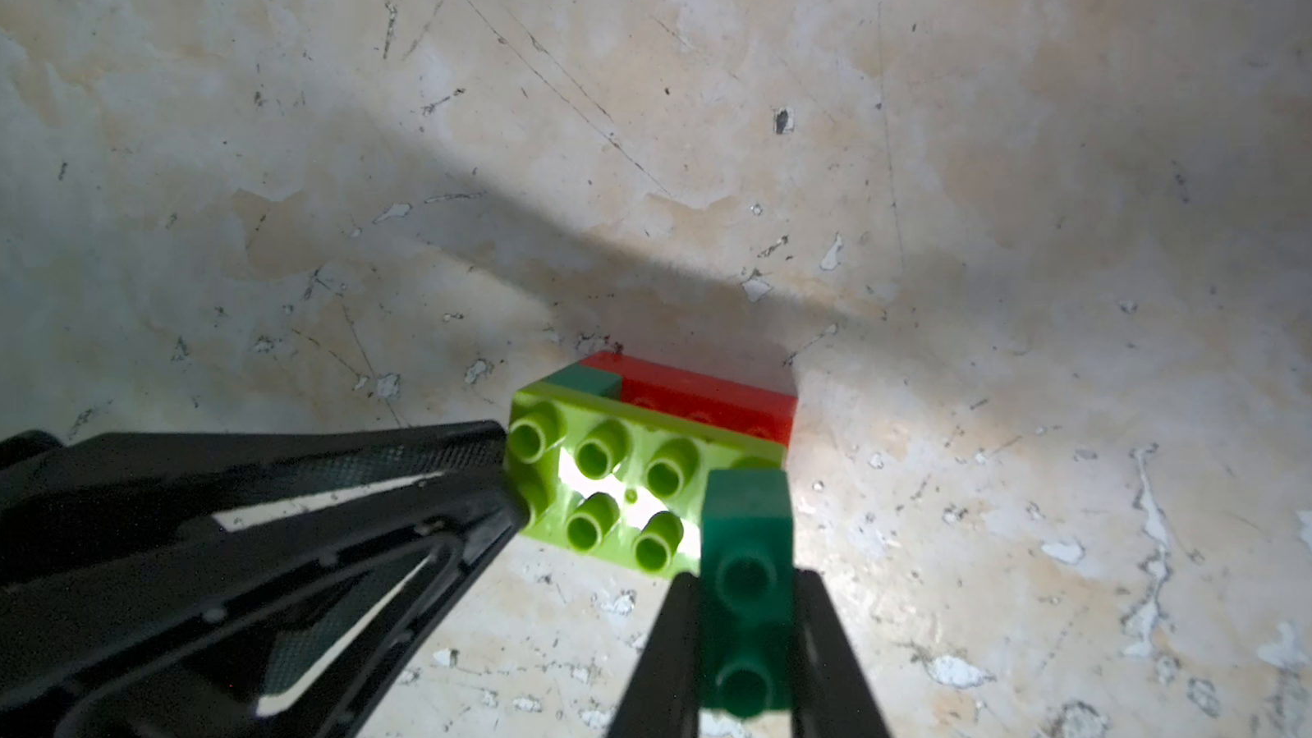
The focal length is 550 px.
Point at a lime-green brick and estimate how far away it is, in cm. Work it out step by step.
Pixel: (599, 461)
Edge pixels: (612, 562), (654, 411)
Size in the image = √((654 - 612)² + (562 - 411)²) = 157 px
True size ≈ 3.3 cm
Depth = focal length · true size / size in the image = 550 · 3.3 / 157 = 11.6 cm
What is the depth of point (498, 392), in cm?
17.9
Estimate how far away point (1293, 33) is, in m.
0.136
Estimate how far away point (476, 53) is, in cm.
17.2
